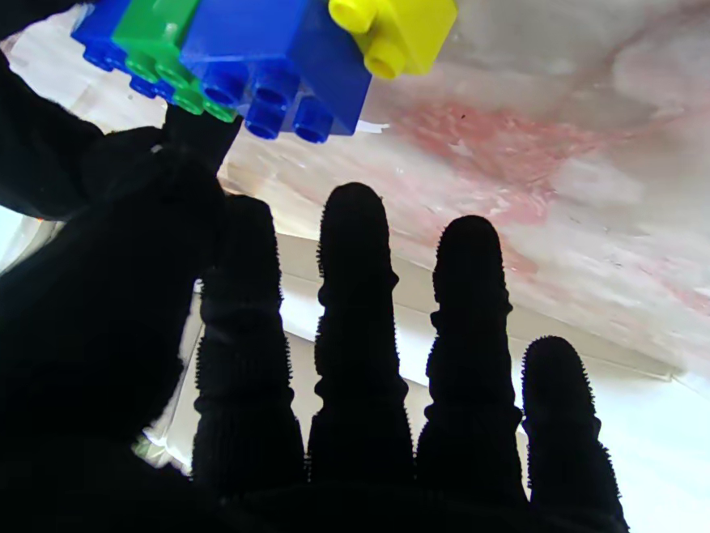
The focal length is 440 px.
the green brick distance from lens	112mm.
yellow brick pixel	x=391, y=10
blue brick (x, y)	x=278, y=52
